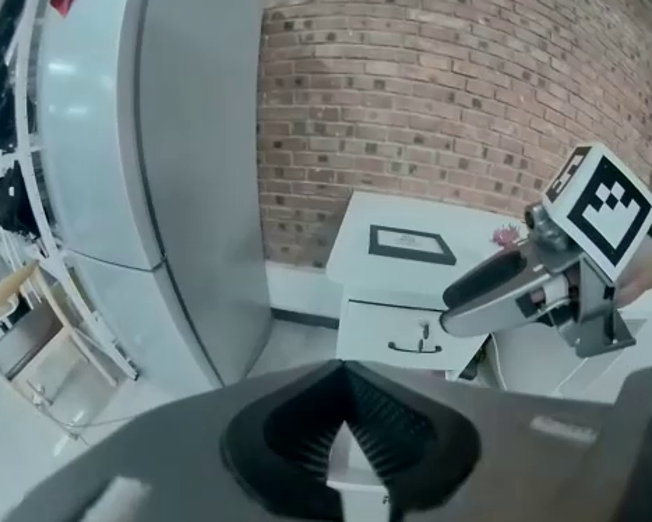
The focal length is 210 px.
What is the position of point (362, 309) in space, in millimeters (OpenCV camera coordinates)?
(66, 89, 378)

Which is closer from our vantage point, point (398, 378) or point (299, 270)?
point (398, 378)

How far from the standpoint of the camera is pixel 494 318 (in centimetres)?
13.2

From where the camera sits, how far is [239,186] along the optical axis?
2.189 ft

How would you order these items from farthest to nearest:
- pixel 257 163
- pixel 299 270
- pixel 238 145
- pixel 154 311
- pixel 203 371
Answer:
pixel 299 270, pixel 257 163, pixel 238 145, pixel 203 371, pixel 154 311

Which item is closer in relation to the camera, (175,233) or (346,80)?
(175,233)

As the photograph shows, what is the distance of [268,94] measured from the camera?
662 mm

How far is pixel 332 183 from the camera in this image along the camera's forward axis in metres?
0.798

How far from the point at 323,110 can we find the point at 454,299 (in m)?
0.765

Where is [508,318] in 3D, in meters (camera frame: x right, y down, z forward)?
(0.137, 0.045, 0.125)

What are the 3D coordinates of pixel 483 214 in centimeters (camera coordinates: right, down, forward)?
(60.6, -17.9, 67.8)

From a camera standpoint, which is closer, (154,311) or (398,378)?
(398,378)

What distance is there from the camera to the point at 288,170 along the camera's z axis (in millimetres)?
806

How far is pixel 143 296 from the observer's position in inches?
16.28

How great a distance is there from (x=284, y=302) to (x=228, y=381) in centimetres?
48.2

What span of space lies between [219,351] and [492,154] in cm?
122.5

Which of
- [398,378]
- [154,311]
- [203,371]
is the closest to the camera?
[398,378]

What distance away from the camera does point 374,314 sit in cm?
37.8

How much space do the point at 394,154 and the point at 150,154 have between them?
0.731 meters

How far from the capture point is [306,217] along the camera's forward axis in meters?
0.892

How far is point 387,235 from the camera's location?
401 mm

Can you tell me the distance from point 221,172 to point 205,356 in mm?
559

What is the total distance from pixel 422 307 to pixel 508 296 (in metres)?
0.248
